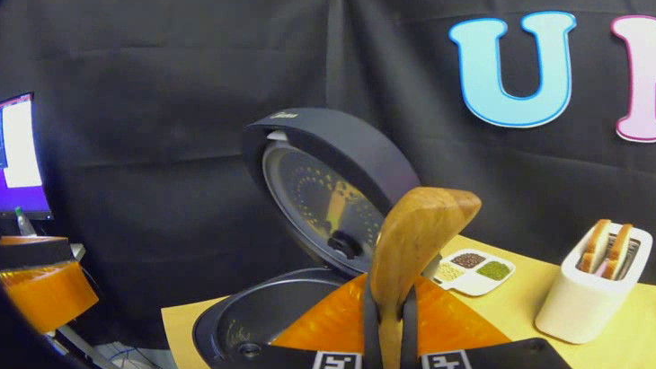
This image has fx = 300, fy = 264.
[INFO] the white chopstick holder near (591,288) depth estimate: 0.235 meters
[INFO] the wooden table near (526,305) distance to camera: 0.399 meters
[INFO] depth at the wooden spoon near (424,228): 0.097 meters
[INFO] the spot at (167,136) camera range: 0.928 meters
